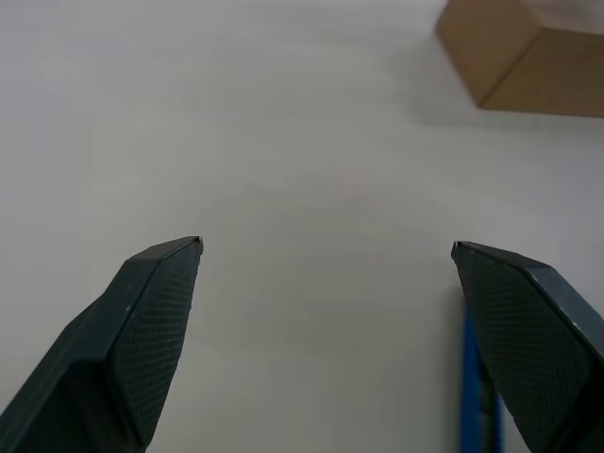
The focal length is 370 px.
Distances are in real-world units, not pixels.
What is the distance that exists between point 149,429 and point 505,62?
0.24 metres

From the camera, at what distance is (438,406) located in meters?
0.12

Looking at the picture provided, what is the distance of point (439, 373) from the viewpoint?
0.13 meters

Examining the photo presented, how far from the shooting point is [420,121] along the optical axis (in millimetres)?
208

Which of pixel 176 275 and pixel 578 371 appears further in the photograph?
pixel 176 275

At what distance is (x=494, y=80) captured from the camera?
0.22m

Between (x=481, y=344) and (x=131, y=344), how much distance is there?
75 millimetres

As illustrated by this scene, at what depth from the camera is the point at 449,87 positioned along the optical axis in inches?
9.00

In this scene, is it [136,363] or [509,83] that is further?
[509,83]

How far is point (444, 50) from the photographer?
0.25 meters

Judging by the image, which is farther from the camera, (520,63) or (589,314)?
(520,63)

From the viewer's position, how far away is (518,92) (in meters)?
0.22

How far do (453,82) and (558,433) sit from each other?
219 millimetres

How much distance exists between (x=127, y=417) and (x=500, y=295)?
76 mm

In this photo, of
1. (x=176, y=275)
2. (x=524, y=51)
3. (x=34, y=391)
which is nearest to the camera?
(x=34, y=391)

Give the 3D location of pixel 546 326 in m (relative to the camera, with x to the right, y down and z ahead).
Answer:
(0.043, 0.017, 0.065)

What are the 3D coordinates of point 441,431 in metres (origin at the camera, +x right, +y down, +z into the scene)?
(0.046, 0.067, 0.121)

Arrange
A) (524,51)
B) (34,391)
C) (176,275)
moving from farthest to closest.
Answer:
(524,51)
(176,275)
(34,391)

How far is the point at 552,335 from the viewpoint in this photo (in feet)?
0.21

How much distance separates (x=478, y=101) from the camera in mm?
229

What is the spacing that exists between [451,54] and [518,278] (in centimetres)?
23.0

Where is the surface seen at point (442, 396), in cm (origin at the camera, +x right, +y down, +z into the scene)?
(4.8, 5.8, 12.7)
